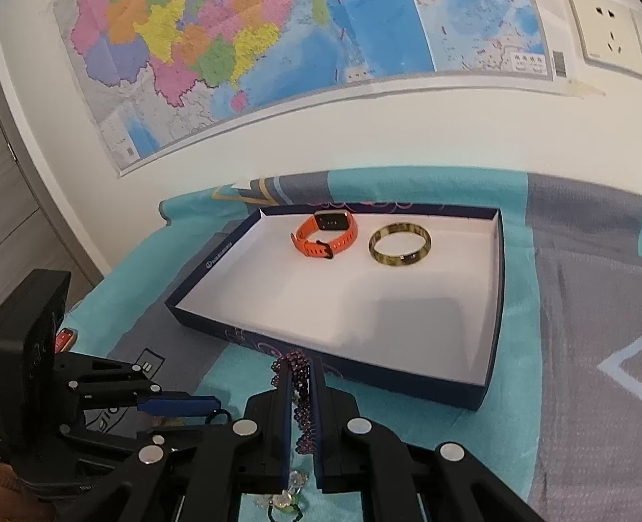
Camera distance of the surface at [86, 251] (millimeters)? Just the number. 1145
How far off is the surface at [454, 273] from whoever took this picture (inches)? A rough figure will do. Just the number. 10
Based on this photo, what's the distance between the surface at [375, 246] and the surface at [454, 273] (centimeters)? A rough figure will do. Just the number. 9
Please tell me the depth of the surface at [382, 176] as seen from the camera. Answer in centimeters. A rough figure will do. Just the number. 36
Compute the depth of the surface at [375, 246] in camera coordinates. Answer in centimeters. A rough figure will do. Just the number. 30
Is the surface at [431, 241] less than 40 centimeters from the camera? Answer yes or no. Yes
